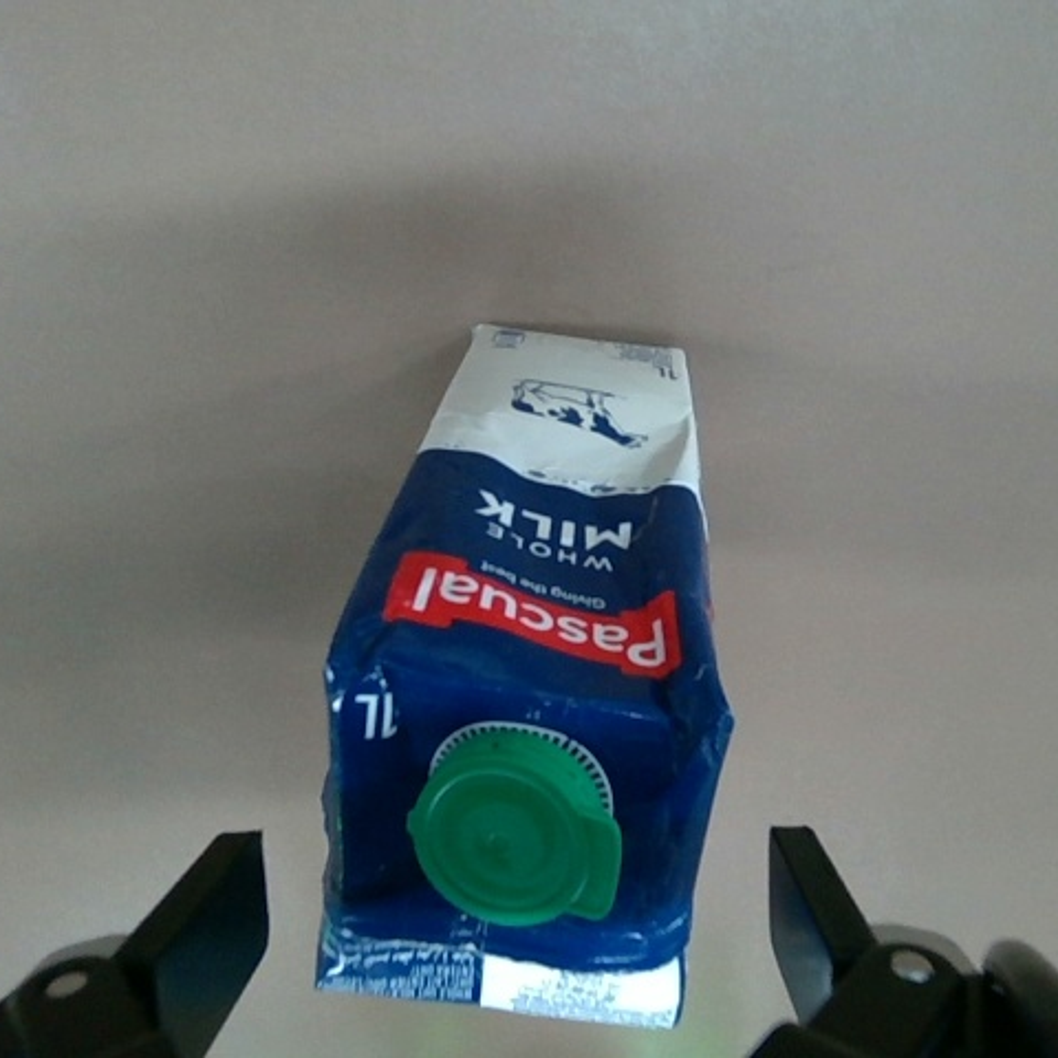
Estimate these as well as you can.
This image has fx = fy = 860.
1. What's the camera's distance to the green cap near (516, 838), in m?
approx. 0.136 m
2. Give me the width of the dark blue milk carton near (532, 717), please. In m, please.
approx. 0.067 m
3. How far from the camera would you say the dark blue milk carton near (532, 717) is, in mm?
approx. 142 mm
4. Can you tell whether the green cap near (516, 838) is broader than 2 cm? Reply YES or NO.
YES
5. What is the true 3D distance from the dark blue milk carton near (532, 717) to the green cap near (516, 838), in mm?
approx. 19 mm
